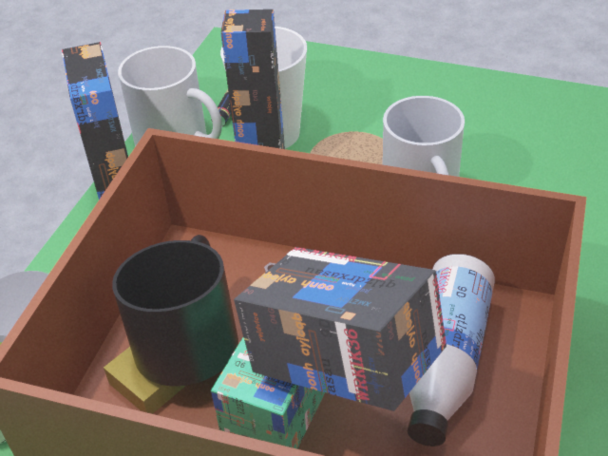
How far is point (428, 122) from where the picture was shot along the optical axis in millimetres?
893

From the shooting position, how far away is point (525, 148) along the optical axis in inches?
37.98

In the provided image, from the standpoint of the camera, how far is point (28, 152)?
2.47 m

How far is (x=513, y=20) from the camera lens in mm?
2843

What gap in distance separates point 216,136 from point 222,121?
0.07 metres

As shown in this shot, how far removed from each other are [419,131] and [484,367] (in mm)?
267

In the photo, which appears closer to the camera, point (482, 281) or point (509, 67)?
point (482, 281)

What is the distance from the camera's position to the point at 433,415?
2.208 feet

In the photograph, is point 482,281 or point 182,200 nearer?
point 482,281

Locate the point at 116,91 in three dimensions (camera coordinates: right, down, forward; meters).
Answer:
(-0.570, -0.414, 2.664)

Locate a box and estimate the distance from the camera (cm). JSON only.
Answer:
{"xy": [344, 325], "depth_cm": 57.3}

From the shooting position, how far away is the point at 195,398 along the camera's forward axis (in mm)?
746

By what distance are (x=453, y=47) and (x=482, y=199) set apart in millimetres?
2091

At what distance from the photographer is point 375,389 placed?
58.5cm

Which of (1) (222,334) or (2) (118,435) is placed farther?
(1) (222,334)

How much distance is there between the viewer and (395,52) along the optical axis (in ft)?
9.00

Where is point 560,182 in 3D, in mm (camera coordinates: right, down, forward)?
(270, -47, 922)

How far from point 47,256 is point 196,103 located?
0.741 feet
